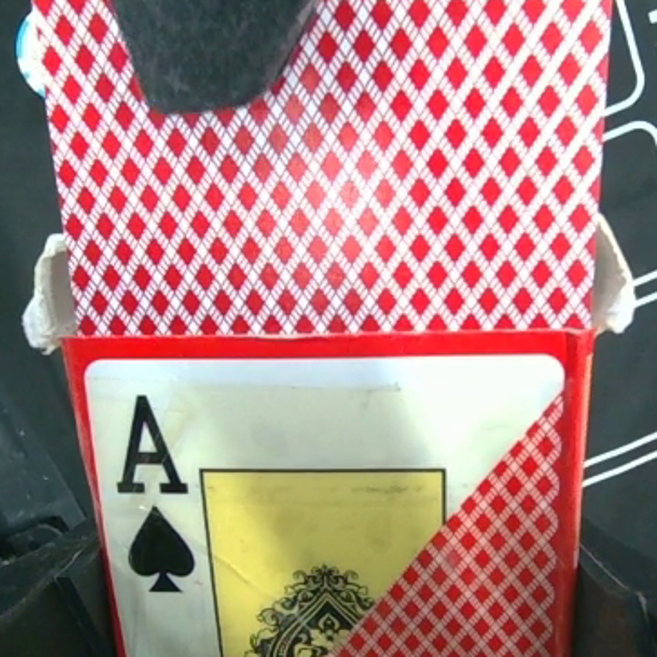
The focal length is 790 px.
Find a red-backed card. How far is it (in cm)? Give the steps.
Position in the image: (335, 475)
Edges: (110, 579), (572, 576)
Size in the image = √((572 − 110)² + (579 − 576)²) = 462 px
Actual size ≈ 5.9 cm
Distance = focal length × actual size / size in the image = 790 × 5.9 / 462 = 10.1 cm
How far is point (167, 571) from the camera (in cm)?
10.3
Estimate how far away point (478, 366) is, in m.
0.091
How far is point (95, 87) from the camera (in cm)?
8.7
